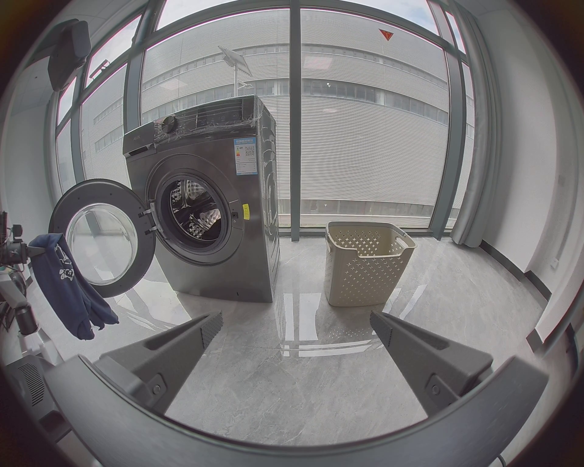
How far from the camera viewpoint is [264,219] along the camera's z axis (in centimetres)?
53.0

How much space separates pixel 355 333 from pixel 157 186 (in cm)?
100.3

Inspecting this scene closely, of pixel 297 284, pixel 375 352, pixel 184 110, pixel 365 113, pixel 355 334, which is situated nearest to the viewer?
pixel 184 110

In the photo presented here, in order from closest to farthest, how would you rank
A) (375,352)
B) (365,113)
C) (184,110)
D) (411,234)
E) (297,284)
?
(184,110) < (375,352) < (297,284) < (365,113) < (411,234)

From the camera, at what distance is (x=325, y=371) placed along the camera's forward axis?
0.450 metres

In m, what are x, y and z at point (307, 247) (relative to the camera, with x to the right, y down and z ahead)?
(0.119, 0.110, 1.211)

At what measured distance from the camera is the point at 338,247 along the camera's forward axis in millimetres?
559

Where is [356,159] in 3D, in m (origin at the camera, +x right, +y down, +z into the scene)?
(0.515, -0.593, 1.148)

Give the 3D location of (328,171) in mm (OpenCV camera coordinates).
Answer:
(289, -493, 1201)

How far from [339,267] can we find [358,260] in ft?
0.261

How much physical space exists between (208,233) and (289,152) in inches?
31.91

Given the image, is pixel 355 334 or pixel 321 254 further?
pixel 321 254

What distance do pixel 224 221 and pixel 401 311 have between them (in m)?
0.914

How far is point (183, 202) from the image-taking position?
788mm

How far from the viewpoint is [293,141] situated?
3.128ft

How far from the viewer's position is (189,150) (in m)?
0.414

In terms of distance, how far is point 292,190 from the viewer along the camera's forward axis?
110.9 centimetres

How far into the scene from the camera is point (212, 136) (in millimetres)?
394

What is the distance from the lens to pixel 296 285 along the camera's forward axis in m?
0.859

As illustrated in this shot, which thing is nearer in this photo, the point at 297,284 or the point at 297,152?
the point at 297,284

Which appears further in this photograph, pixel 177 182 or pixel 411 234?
pixel 411 234

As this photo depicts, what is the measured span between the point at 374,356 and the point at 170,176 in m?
1.020

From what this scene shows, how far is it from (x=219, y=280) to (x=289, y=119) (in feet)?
3.388
